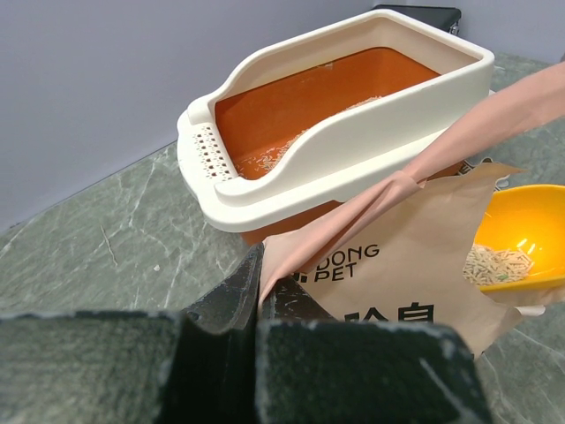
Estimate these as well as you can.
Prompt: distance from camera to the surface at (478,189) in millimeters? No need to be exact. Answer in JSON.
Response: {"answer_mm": 143}

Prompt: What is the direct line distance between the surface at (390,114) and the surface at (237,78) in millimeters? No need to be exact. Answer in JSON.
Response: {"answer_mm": 254}

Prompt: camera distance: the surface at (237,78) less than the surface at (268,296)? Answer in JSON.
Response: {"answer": false}

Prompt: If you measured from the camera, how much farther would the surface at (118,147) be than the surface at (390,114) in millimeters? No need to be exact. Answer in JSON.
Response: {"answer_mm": 300}

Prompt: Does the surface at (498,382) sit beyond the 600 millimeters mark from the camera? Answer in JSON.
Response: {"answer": false}

